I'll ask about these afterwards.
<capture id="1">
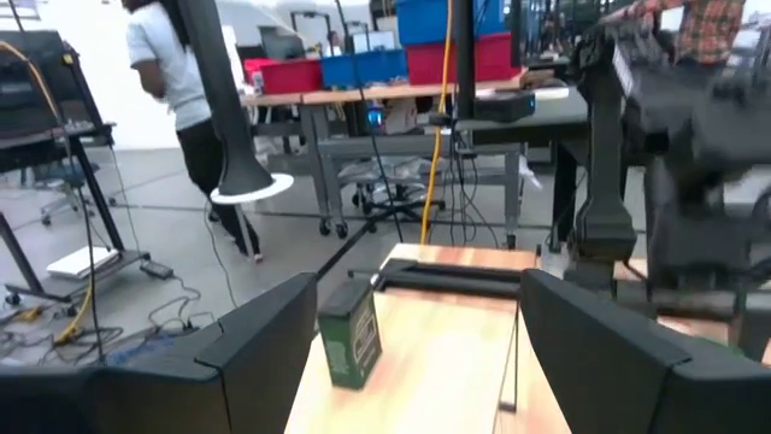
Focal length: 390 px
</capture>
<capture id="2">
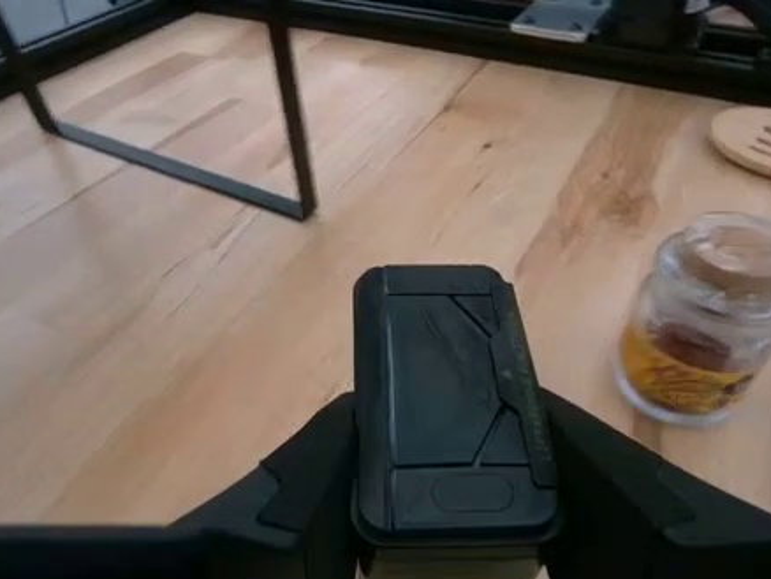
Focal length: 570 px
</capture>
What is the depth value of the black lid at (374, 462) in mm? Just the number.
85
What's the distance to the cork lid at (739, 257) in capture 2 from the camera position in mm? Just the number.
152
